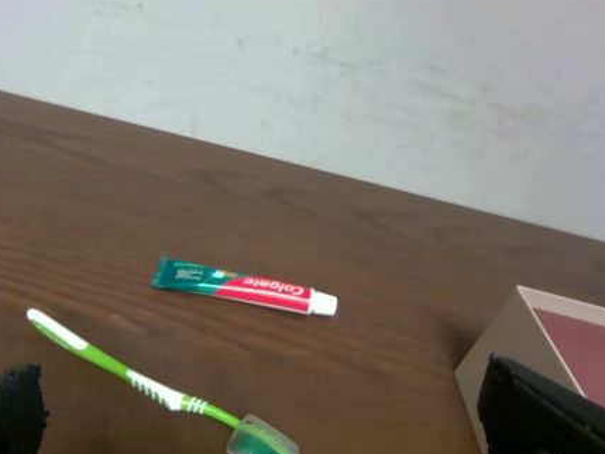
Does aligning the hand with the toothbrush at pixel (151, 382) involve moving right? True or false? False
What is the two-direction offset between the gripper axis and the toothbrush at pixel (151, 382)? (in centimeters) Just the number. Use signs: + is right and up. [-6.1, -13.8]
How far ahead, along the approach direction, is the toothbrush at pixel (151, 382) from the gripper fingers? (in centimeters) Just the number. 13.6
